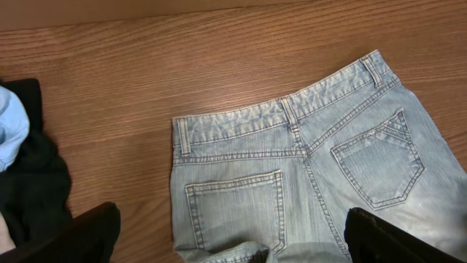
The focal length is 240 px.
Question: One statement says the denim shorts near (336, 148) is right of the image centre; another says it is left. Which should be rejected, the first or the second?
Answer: The second

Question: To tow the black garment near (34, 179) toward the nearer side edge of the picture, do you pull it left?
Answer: Yes

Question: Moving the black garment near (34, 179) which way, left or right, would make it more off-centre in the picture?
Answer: Left

